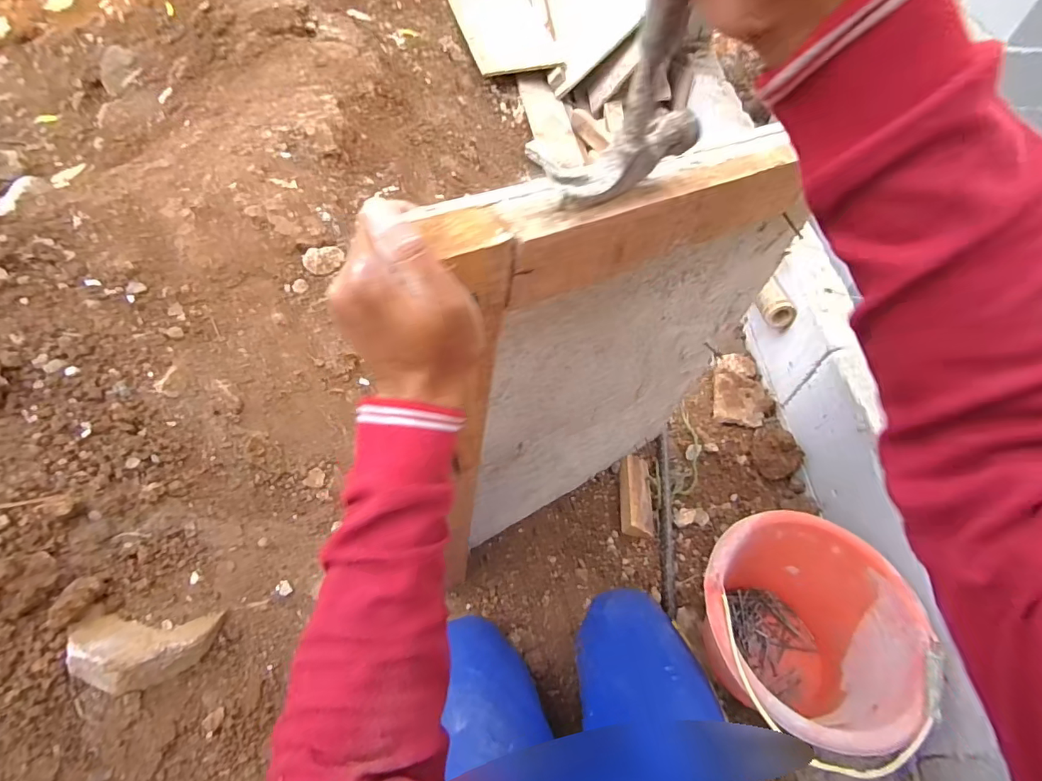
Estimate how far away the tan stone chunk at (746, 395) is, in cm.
111.9
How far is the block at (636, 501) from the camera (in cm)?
92.7
